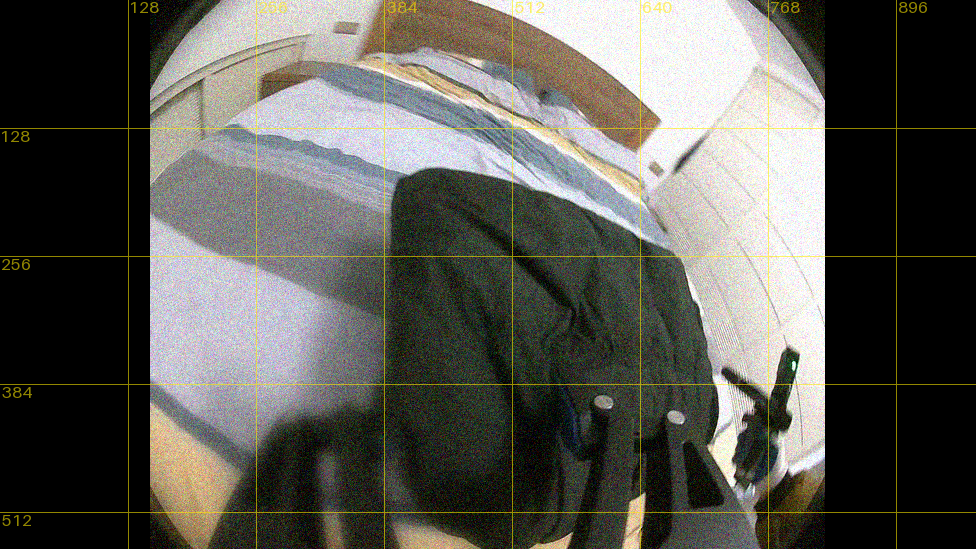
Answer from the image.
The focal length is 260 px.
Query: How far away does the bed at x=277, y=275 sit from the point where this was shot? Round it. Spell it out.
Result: Twenty-one centimetres
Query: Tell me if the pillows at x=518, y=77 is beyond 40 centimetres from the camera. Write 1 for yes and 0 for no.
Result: 1
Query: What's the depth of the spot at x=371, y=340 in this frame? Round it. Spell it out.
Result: Twenty-three centimetres
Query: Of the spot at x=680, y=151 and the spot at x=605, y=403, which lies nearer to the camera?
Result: The spot at x=605, y=403
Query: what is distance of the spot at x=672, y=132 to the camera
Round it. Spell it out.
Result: One hundred twenty-eight centimetres
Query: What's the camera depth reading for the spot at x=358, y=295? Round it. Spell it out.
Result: Twenty-five centimetres
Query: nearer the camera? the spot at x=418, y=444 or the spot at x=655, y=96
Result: The spot at x=418, y=444
